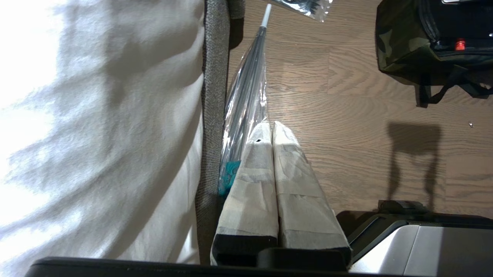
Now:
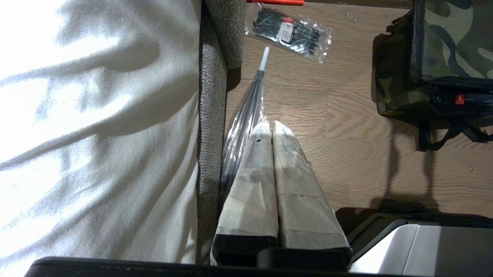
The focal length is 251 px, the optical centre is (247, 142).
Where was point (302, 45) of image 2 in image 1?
[303, 4]
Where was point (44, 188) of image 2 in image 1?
out of view
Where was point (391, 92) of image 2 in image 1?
[392, 44]
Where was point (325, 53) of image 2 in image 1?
[326, 12]
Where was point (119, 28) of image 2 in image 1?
out of view
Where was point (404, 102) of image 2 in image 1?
[404, 52]
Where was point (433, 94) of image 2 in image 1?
[434, 38]
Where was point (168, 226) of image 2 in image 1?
[177, 97]
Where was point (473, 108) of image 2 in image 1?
[473, 52]
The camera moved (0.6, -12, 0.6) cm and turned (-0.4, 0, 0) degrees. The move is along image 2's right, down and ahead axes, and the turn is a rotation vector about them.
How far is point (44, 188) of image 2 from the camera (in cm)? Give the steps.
Match in image 1: out of view, so can't triangulate
Depth by eye ≈ 10.7 cm
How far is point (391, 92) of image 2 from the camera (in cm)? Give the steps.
Match in image 1: (392, 44)
Lens distortion: small
Corrected for the turn = (392, 44) rotated by (0.4, 0, 0) degrees = (392, 42)
Disparity in y = 42 - 92 = -50 px
Pixels from centre = 42 - 142 = -100 px
Depth = (focal length · move down - pixels from centre · move ahead) / disparity = (251 · (-12) - (-100) · 0.6) / (-50) = (-3012 - (-60)) / (-50) = -2952 / (-50) = 59.0 cm
